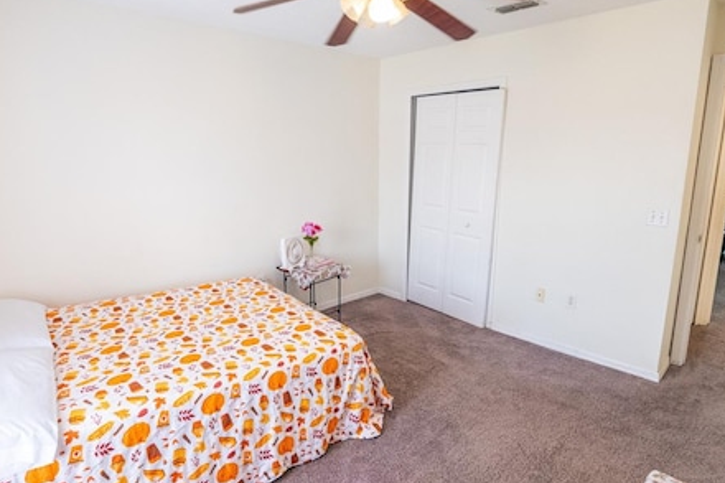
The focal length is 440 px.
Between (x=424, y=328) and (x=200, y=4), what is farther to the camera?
(x=424, y=328)

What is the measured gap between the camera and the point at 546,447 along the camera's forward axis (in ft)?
7.55

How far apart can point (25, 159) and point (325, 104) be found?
2.20m

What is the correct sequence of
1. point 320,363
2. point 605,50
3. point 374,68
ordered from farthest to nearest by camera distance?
1. point 374,68
2. point 605,50
3. point 320,363

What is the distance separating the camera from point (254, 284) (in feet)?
10.2

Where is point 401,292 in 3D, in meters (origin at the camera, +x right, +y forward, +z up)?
(0.37, 4.37, -0.50)

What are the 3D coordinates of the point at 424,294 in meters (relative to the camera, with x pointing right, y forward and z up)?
(0.57, 4.19, -0.50)

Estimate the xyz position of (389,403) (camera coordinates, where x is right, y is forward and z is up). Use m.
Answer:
(0.15, 2.50, -0.91)

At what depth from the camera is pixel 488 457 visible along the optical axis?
87.3 inches

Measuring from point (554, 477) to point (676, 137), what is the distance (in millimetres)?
2020

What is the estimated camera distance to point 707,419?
2556mm

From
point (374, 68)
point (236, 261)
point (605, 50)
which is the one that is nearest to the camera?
point (605, 50)

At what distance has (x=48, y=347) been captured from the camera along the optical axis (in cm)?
192

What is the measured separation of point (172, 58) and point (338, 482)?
8.88ft

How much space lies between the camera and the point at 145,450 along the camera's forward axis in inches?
65.8

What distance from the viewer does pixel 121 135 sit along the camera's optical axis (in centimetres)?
268

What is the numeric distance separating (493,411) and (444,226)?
5.67ft

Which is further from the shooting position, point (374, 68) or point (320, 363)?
point (374, 68)

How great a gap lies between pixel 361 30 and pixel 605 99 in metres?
1.68

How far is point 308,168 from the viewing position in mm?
3709

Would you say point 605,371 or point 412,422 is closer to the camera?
point 412,422

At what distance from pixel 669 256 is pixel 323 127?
264 cm

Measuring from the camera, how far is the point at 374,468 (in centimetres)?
212
